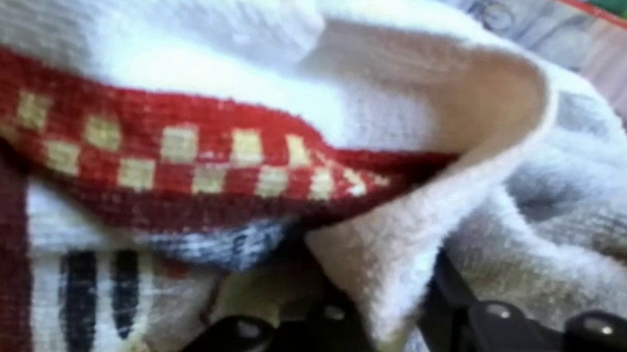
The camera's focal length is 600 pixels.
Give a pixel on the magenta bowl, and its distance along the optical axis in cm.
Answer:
Not in frame
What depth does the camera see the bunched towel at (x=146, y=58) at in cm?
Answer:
Approx. 10.5cm
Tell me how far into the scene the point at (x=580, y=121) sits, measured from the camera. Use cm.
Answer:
Approx. 15.7cm
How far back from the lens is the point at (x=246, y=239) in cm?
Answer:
Approx. 12.8cm
